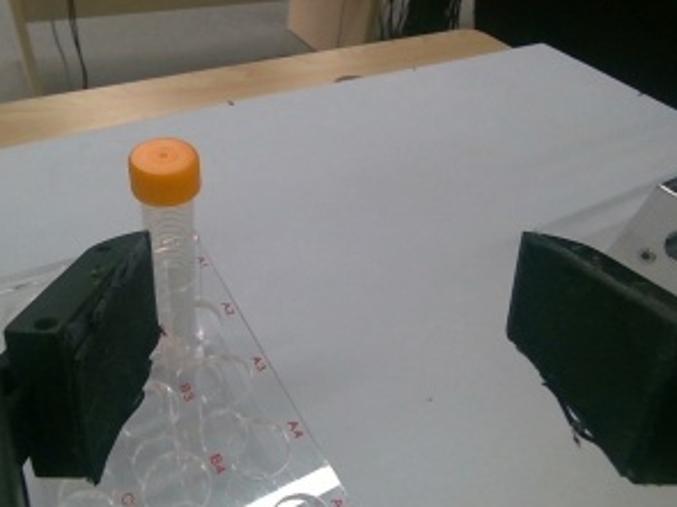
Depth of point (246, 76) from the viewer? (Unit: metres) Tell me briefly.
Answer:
In camera coordinates, point (246, 76) has a depth of 0.484 metres.
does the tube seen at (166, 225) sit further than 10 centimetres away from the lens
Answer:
yep
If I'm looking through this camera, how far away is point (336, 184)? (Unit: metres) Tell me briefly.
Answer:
The depth of point (336, 184) is 0.348 metres.
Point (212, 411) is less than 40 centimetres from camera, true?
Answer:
yep
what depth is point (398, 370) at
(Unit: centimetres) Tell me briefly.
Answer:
Point (398, 370) has a depth from the camera of 24.8 centimetres.
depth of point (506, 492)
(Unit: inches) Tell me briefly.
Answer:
The range from the camera to point (506, 492) is 8.5 inches.
